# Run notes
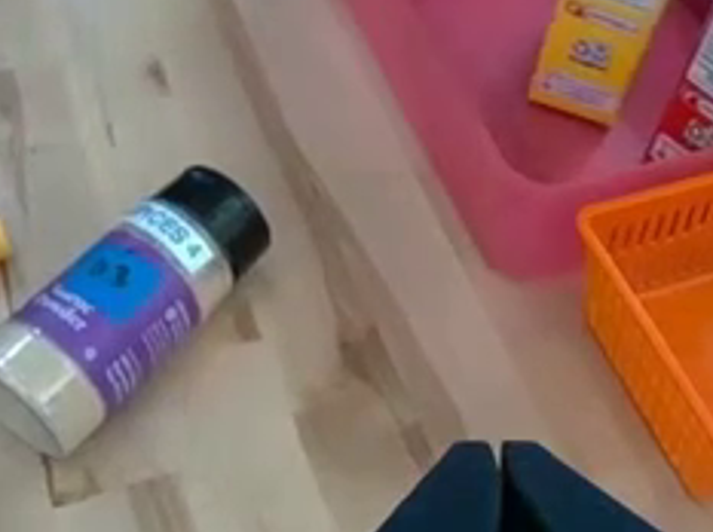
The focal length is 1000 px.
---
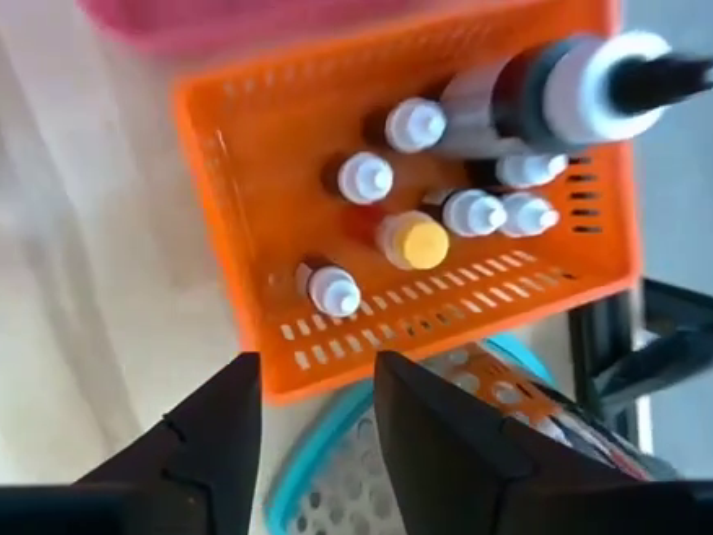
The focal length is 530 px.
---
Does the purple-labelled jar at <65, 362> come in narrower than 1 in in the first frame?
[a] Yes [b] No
[b]
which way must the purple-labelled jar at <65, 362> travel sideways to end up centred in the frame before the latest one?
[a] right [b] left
[a]
